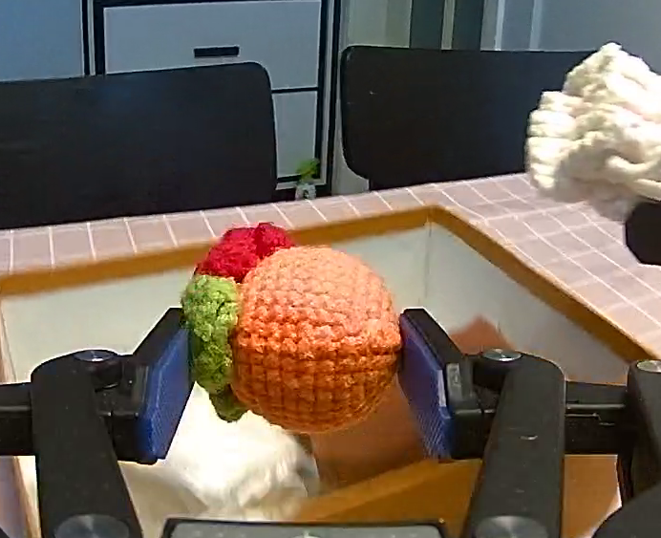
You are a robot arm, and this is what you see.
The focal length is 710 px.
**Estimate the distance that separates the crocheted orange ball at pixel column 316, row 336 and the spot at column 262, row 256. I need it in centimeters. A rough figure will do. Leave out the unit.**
3

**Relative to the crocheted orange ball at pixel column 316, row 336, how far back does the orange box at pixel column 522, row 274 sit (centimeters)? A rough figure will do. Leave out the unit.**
28

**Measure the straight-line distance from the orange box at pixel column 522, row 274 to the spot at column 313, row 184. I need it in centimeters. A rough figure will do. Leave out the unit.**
195

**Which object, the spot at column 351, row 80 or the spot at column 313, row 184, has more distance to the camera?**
spot at column 313, row 184

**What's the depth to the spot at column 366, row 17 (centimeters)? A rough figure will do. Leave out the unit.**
202

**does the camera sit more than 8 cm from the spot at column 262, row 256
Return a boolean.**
True

